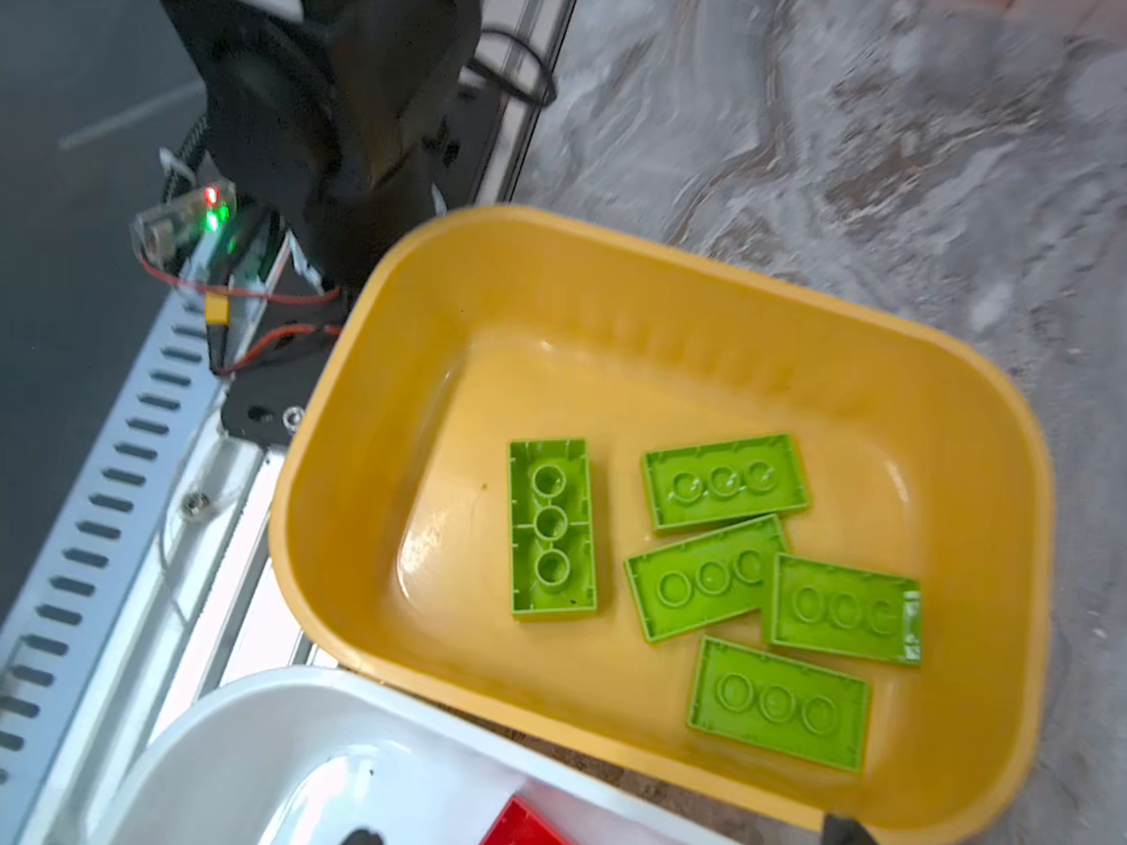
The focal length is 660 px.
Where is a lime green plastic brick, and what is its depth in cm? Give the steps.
Location: (765, 701)
Edge pixels: (695, 680), (865, 728)
Size in pixels = √((865 - 695)² + (728 - 680)²) = 177 px
True size ≈ 6.5 cm
Depth = focal length · true size / size in pixels = 660 · 6.5 / 177 = 24.2 cm
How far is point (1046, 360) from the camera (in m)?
0.317
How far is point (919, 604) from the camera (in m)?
0.258
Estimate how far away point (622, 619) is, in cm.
26.4
